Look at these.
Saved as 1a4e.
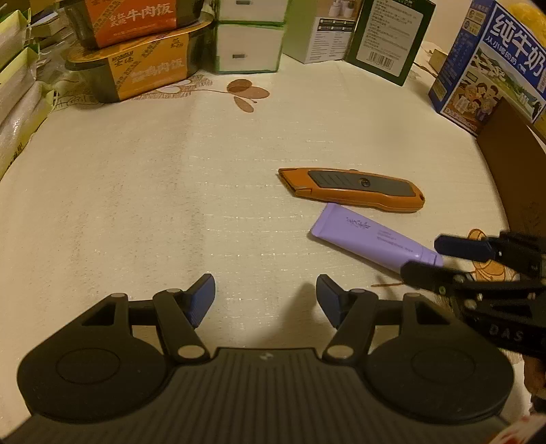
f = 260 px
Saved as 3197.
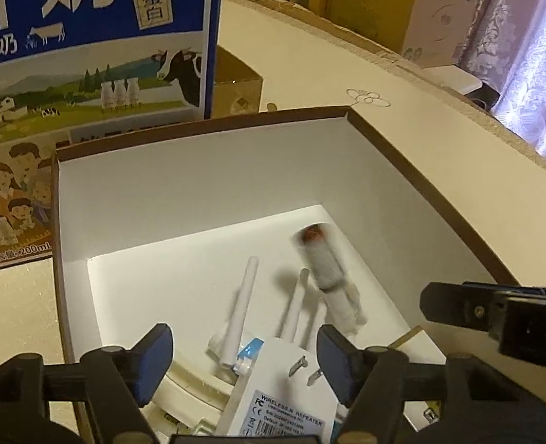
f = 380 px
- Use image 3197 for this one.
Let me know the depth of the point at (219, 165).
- Roughly 30.4cm
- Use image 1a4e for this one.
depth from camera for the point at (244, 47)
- Roughly 30.0cm
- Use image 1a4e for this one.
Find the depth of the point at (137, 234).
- Roughly 18.1cm
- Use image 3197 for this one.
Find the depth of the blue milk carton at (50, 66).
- Roughly 19.6cm
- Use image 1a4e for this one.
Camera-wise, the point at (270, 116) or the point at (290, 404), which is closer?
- The point at (290, 404)
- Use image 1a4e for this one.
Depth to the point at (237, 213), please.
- Roughly 20.3cm
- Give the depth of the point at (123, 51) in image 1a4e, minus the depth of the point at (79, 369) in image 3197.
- 12.6cm
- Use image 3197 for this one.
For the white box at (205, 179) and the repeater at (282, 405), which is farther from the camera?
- The white box
